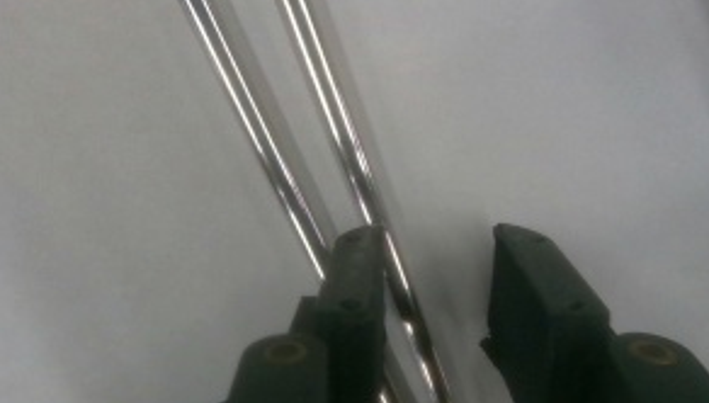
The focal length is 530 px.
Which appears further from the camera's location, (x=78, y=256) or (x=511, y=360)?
(x=78, y=256)

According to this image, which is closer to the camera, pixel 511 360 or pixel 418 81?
pixel 511 360

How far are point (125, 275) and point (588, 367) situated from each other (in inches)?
3.86

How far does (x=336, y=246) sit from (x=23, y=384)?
0.286 ft

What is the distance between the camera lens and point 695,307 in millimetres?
109

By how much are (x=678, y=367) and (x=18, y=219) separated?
5.17 inches

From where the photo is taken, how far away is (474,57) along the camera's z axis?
113 millimetres

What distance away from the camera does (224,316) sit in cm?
11.9

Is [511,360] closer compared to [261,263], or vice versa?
[511,360]

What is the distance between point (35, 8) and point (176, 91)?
3.6 cm

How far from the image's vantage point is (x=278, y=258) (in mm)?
117

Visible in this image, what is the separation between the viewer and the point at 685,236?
4.29 inches

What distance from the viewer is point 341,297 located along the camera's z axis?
74mm

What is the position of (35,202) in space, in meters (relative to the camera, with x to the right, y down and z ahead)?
(-0.071, 0.000, 0.122)

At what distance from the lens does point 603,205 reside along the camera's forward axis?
0.111m

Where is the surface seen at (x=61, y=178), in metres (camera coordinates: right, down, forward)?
(-0.064, -0.005, 0.122)

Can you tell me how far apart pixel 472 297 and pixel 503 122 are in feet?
0.126

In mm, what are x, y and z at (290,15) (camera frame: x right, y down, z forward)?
(-14, -40, 117)

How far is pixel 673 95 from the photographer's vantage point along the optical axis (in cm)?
10.9

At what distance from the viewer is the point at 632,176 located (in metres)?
0.110

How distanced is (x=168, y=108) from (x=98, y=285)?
0.140 ft
